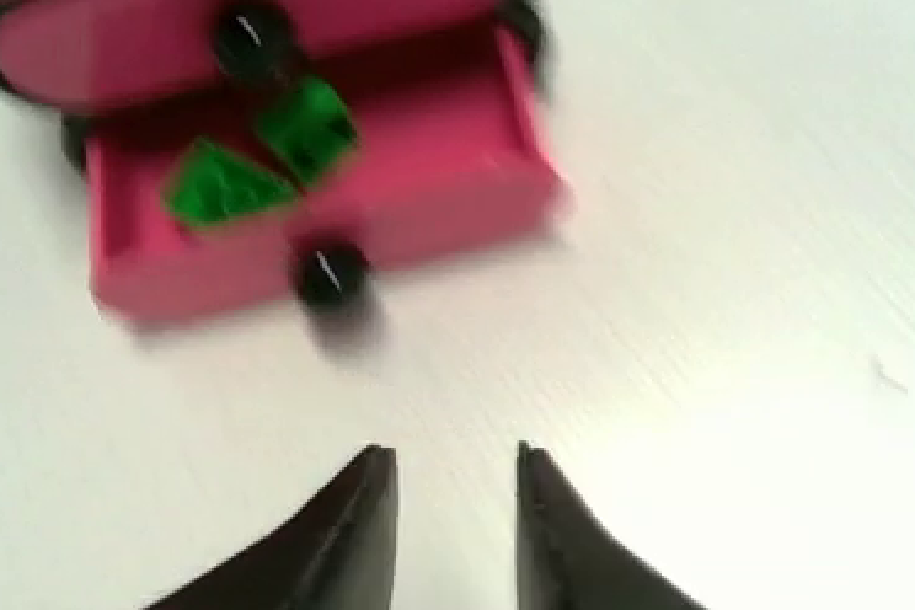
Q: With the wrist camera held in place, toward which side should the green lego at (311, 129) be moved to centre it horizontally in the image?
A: right
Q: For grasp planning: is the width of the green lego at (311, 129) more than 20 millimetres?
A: yes
